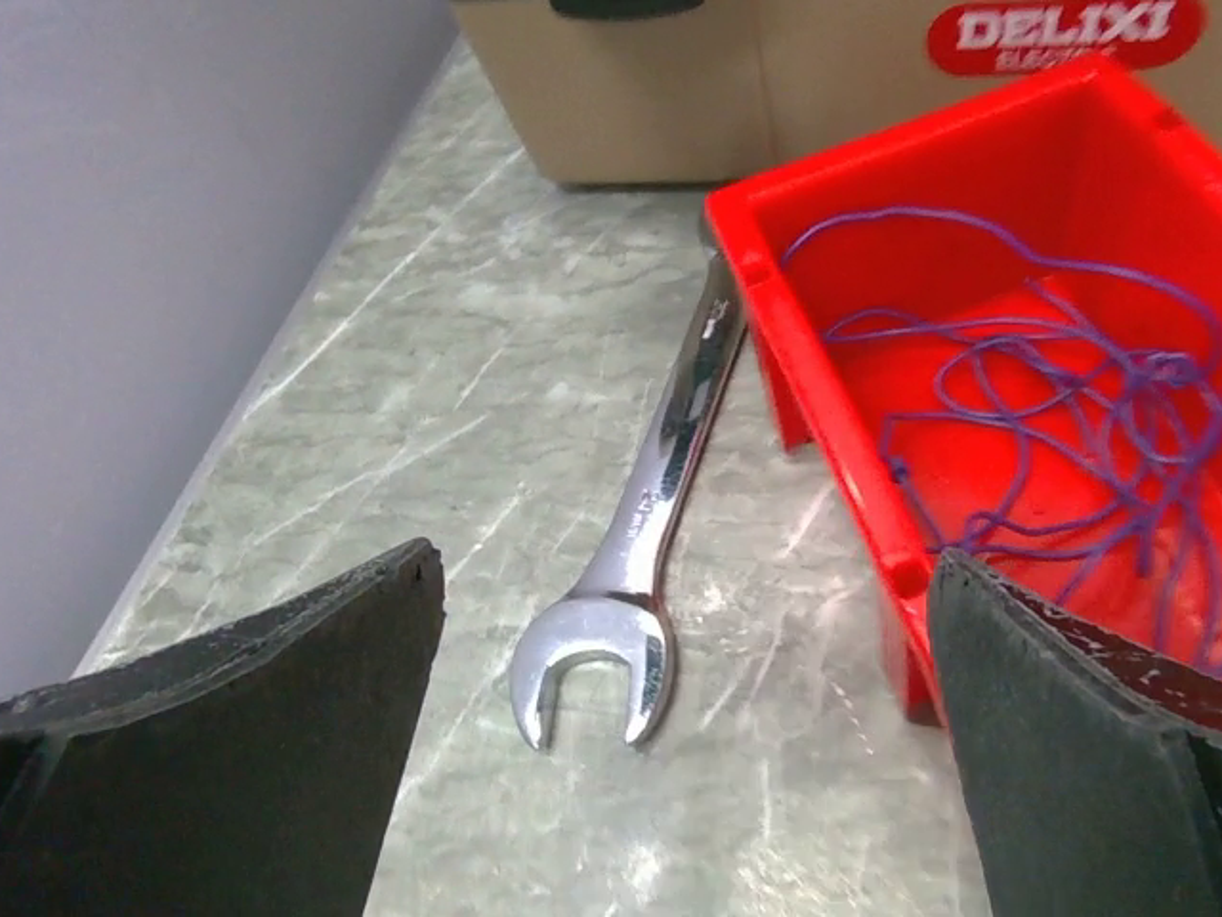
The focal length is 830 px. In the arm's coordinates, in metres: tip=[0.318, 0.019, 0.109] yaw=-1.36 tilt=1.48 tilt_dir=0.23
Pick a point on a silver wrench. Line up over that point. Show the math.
Silver wrench: pixel (604, 625)
Where the gripper would land: (752, 719)
Offset right in the image: about -0.042 m
Offset up in the image: about 0.026 m
Image right, in the arm's axes = (cos(yaw), sin(yaw)) = (cos(-1.36), sin(-1.36)) = (0.209, -0.978)
Image up, in the arm's axes = (-sin(yaw), cos(yaw)) = (0.978, 0.209)
Move = offset right * image right + offset up * image up = -0.042 * (0.209, -0.978) + 0.026 * (0.978, 0.209) = (0.017, 0.047) m
Goal = tip + move = (0.318, 0.019) + (0.017, 0.047) = (0.335, 0.066) m
Length of the move = sqrt(0.017^2 + 0.047^2) = 0.050 m
Lined up before the move (within 0.02 m)? 0.050 >= 0.02, so no
